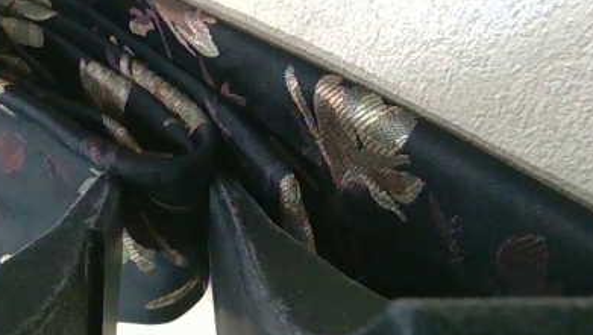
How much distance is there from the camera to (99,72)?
0.149 m

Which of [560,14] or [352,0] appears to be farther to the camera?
[352,0]

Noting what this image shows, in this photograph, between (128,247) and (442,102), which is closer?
(442,102)

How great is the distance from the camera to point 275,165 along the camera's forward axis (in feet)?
0.416

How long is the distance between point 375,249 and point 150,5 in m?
0.072

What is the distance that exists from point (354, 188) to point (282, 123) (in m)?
0.019

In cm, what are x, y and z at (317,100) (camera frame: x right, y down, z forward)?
(0.3, -1.2, 11.8)

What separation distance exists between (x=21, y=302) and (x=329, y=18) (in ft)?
0.233

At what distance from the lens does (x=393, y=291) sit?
0.122 m

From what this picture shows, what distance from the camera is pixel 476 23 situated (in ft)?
0.321

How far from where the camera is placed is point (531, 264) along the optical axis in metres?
0.101

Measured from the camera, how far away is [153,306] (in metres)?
0.149

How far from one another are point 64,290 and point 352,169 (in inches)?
2.26

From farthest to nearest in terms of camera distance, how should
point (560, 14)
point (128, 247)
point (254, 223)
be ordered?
point (128, 247) → point (254, 223) → point (560, 14)

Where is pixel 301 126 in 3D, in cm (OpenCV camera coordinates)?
(0.0, -0.8, 12.4)

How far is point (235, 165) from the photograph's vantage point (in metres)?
0.136

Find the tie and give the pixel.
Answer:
[125, 91]

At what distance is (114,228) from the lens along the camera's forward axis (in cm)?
12.4
